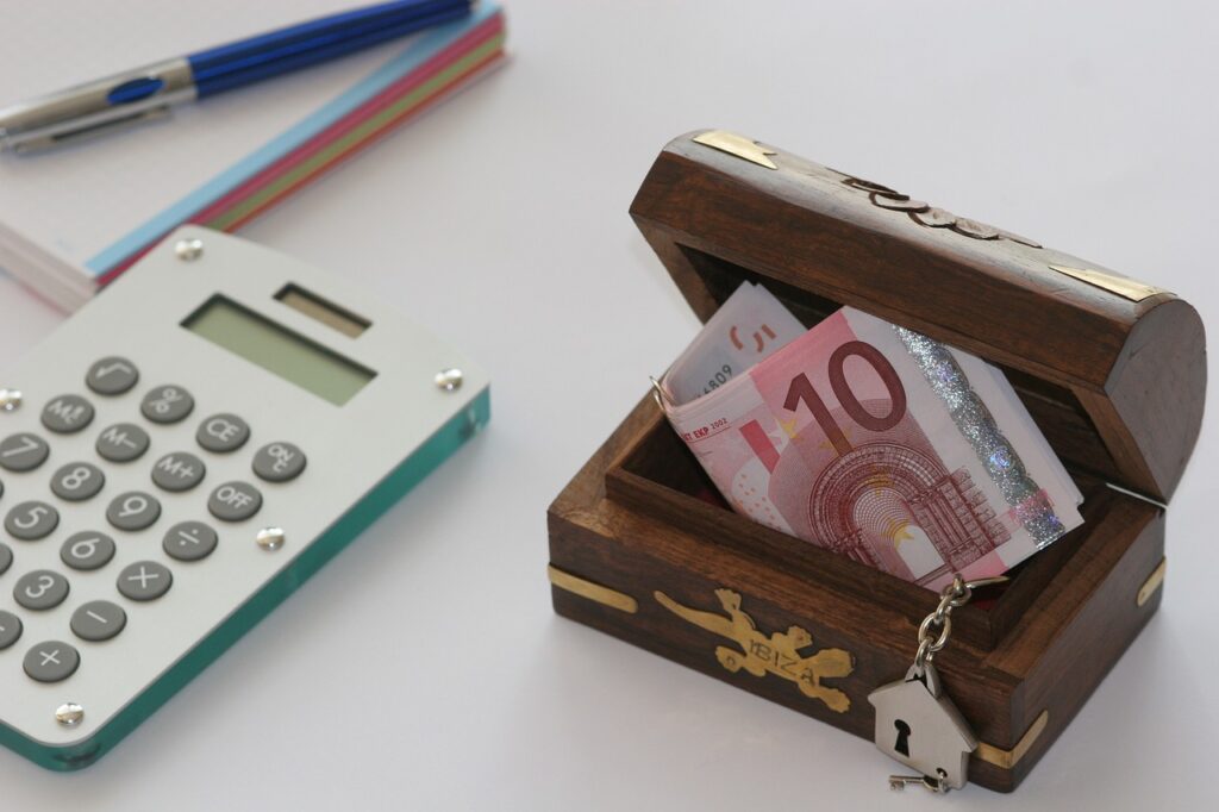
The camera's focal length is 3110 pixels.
(1) Any idea how wide the keychain is (m)?
Solution: 0.022
(2) Any idea how wide the pen clip seen at (82, 131) is (m)?
Solution: 0.006
(3) Any idea how wide the open wooden box seen at (842, 604) is (m)?
Solution: 0.123
(4) Tell me the actual length of the pen clip seen at (82, 131). I need it in m.
Solution: 0.050
(5) Could you check which is nearer to the camera, the 10 euro note seen at (880, 450) or the pen clip seen at (82, 131)?
Solution: 10 euro note
